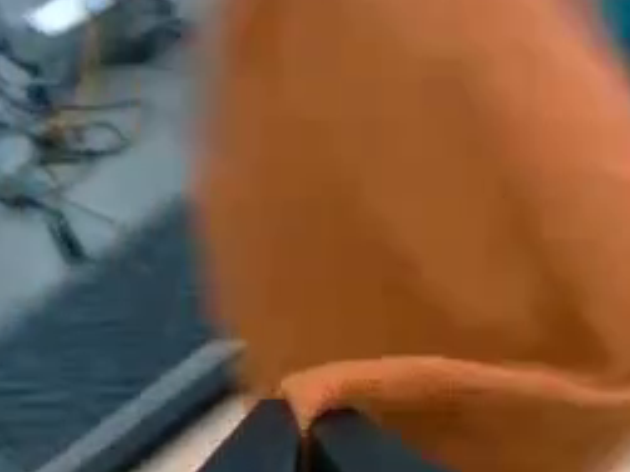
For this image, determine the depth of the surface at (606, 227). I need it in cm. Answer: 13.1 centimetres.
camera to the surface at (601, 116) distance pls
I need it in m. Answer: 0.137 metres.
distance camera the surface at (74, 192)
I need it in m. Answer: 2.121 metres.
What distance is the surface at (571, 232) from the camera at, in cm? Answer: 13.3 centimetres.
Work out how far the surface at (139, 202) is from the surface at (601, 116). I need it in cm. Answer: 196.0 centimetres.
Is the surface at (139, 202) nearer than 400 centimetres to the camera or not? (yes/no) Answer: Yes.
